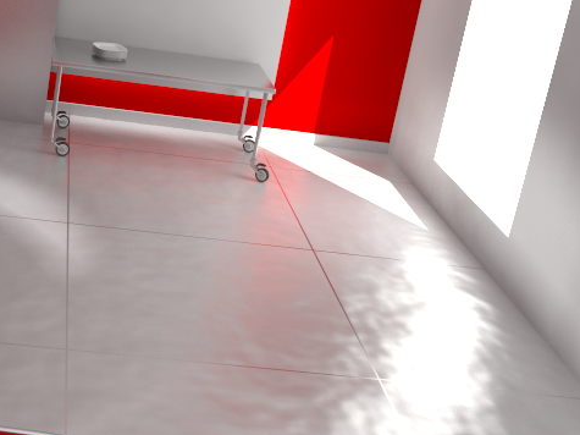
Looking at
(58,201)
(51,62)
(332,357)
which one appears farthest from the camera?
(51,62)

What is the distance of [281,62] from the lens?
8499 mm

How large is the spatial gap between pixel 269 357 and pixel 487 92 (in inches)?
131

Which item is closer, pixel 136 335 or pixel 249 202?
pixel 136 335

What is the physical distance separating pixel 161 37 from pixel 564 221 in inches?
132

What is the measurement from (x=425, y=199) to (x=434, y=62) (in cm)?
103

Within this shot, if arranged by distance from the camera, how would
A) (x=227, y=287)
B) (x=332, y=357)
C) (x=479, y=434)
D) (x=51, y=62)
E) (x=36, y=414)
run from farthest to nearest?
(x=51, y=62), (x=227, y=287), (x=332, y=357), (x=479, y=434), (x=36, y=414)

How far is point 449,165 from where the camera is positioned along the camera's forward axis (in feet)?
25.9

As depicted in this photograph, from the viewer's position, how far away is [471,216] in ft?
23.7

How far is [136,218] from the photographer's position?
6609 millimetres

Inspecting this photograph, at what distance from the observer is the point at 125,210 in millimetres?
6688

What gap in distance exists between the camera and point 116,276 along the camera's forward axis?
579 centimetres

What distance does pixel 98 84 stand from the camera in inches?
326

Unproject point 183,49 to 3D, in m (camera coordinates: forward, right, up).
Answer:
(8.00, -0.79, 1.25)

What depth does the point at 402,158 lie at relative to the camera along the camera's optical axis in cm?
861

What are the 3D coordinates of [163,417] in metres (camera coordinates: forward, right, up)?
(4.62, -0.54, -0.84)

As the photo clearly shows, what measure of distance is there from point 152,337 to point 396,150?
3.98m

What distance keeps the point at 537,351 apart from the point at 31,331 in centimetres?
270

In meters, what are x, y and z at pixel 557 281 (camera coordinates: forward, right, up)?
(6.07, 1.43, -0.34)

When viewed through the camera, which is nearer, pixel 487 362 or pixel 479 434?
pixel 479 434

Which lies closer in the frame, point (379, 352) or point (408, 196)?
point (379, 352)

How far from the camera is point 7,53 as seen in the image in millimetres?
7688

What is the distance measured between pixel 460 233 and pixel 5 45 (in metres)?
3.47
